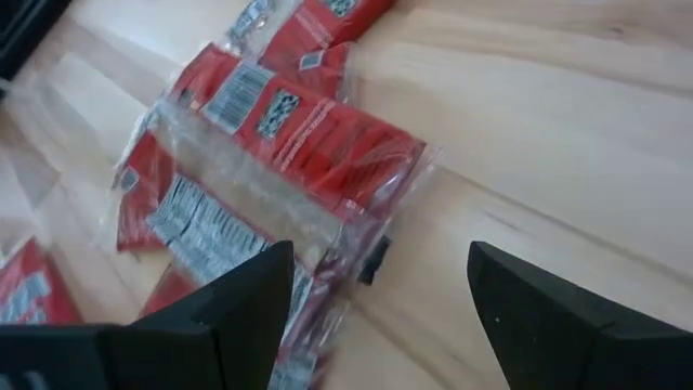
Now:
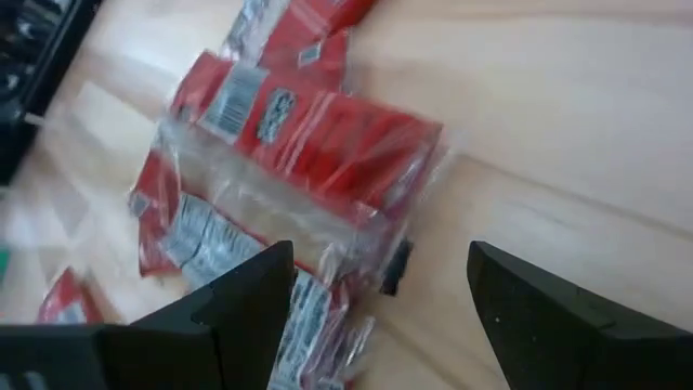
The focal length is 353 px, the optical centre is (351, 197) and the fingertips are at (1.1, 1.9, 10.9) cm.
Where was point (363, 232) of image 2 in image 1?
[348, 227]
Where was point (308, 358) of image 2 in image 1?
[287, 334]
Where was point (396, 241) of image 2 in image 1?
[377, 237]
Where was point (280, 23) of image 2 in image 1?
[285, 27]
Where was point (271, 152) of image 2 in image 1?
[269, 147]
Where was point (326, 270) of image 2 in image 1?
[311, 257]
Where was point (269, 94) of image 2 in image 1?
[273, 94]
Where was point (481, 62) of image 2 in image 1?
[463, 90]
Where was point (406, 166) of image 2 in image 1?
[393, 174]
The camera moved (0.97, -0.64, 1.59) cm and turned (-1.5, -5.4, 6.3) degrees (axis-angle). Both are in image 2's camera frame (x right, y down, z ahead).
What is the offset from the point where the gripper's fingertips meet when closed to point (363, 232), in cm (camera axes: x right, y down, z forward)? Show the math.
In image 1: (348, 227)
Lens distortion: small
Without the rotation = (348, 227) rotated by (1.5, 5.4, -6.3) degrees = (384, 216)
Parallax in x = 384 - 363 = 21 px
Pixels from centre = 384 - 351 = 33 px
Depth = (focal length * move right - pixels from centre * move ahead) / parallax = (353 * 0.97 - 33 * 1.59) / 21 = (342.41 - 52.47) / 21 = 289.94 / 21 = 13.8 cm
Right of the camera = (x - centre x) * depth / focal length = (363 - 351) * 13.8 / 353 = 0.5 cm
Down from the camera = (y - centre y) * depth / focal length = (232 - 197) * 13.8 / 353 = 1.4 cm
Offset = (right, down, depth) - fingertips = (0.5, 1.4, 13.8) - (1.1, 1.9, 10.9) = (-0.6, -0.5, 2.9) cm
Between the fingers? no
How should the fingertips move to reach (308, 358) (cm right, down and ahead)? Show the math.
In image 1: (287, 334)
Lens distortion: small
Without the rotation = (287, 334) rotated by (1.5, 5.4, -6.3) degrees = (336, 326)
Parallax in y = 326 - 358 = -32 px
Pixels from centre = 326 - 197 = 129 px
Depth = (focal length * move down - pixels from centre * move ahead) / parallax = (353 * (-0.64) - 129 * 1.59) / (-32) = (-225.92 - 205.11) / (-32) = -431.03 / (-32) = 13.5 cm
Right of the camera = (x - centre x) * depth / focal length = (308 - 351) * 13.5 / 353 = -1.6 cm
Down from the camera = (y - centre y) * depth / focal length = (358 - 197) * 13.5 / 353 = 6.2 cm
Offset = (right, down, depth) - fingertips = (-1.6, 6.2, 13.5) - (1.1, 1.9, 10.9) = (-2.7, 4.3, 2.6) cm
Between the fingers? no
